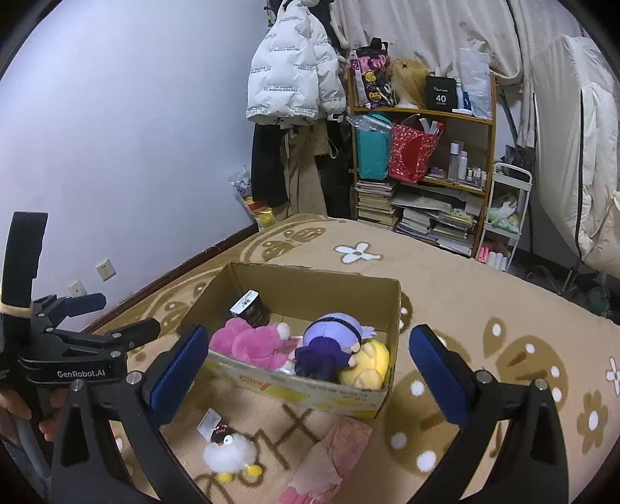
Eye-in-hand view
- the matt brown cardboard box seen at (310, 392) z distance from camera: 8.3 in.
- the fluffy white toy seen at (229, 454) z distance from camera: 7.1 in.
- the smoother purple cloth doll seen at (333, 344) z distance from camera: 8.8 in.
- point (431, 187) z distance from camera: 39.7 in.
- point (238, 393) z distance from camera: 11.0 in.
- point (234, 259) z distance from camera: 22.6 in.
- distance from camera to point (508, 333): 11.3 in.
- depth to point (176, 239): 45.2 in.
